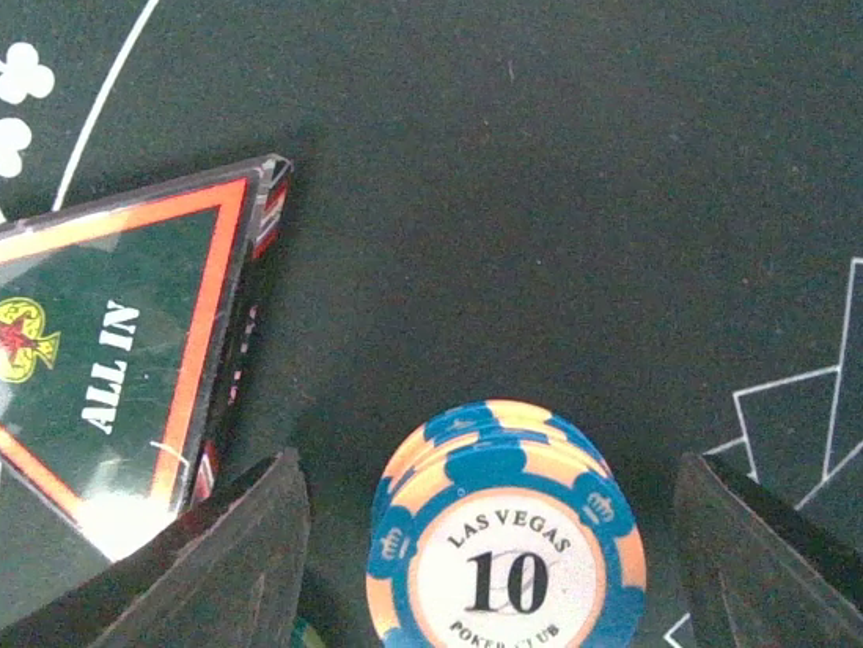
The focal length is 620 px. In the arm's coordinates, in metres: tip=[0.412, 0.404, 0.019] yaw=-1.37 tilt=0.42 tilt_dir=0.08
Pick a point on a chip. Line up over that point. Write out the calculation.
Chip: pixel (508, 544)
Going straight down, the gripper lands at: (490, 486)
Offset right in the image ≈ 0.002 m
Offset up in the image ≈ -0.004 m
Image right, in the arm's axes = (cos(yaw), sin(yaw)) = (cos(-1.37), sin(-1.37)) = (0.199, -0.980)
Image up, in the arm's axes = (-sin(yaw), cos(yaw)) = (0.980, 0.199)
Move = offset right × image right + offset up × image up = 0.002 × (0.199, -0.980) + (-0.004) × (0.980, 0.199) = (-0.004, -0.003) m
New position = tip + move = (0.412, 0.404) + (-0.004, -0.003) = (0.408, 0.401) m
Distance to move = √((-0.004)² + (-0.003)²) = 0.005 m
Lined up to begin with (within 0.02 m)? 0.005 < 0.02, so yes
